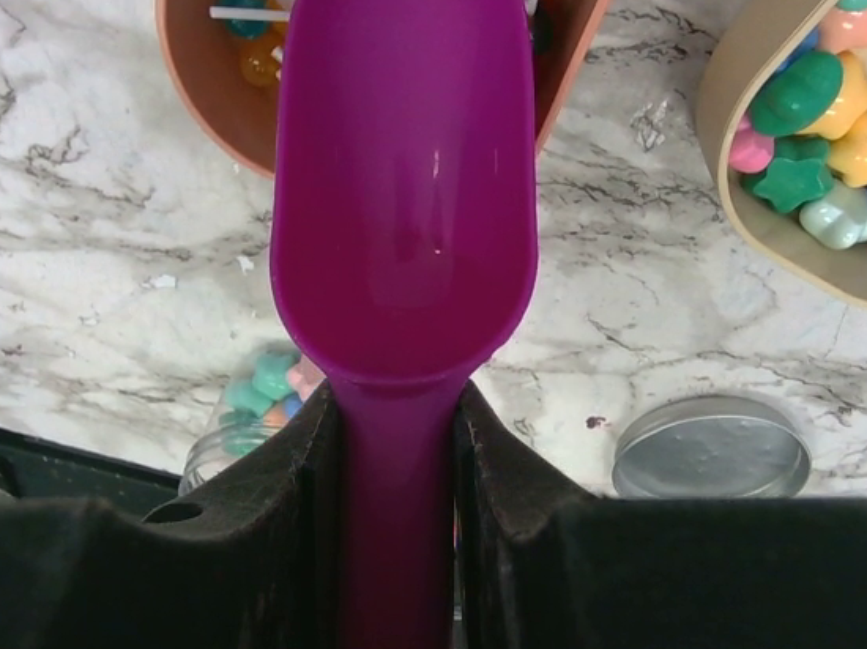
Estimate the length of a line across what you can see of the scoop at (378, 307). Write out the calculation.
Actual span ≈ 5.1 cm
Edges: (278, 307), (524, 307)
Span in the image = 524 − 278 = 246 px
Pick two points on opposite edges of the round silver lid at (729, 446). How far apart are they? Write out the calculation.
Actual span ≈ 8.2 cm
Edges: (616, 448), (804, 445)
Span in the image = √((804 − 616)² + (448 − 445)²) = 188 px
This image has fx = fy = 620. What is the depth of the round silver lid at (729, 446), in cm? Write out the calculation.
Depth = focal length × actual span / span in the image = 620 × 8.2 / 188 = 27.0 cm
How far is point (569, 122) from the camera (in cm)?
19.8
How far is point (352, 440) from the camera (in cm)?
12.5
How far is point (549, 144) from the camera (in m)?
0.20
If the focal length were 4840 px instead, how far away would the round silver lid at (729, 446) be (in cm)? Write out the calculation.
Depth = focal length × actual span / span in the image = 4840 × 8.2 / 188 = 211.1 cm
